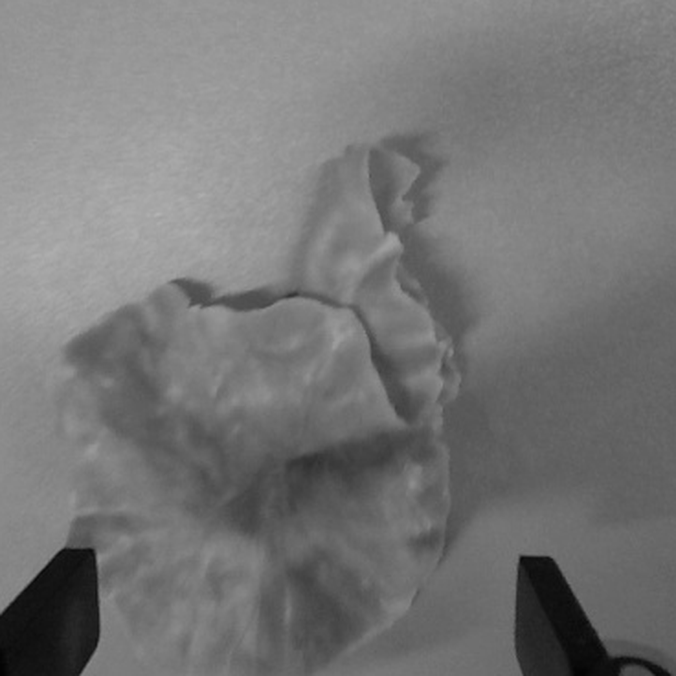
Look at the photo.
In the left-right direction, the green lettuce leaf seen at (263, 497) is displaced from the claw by 12 mm to the left.
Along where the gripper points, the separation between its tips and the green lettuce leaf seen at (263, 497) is 18 mm.
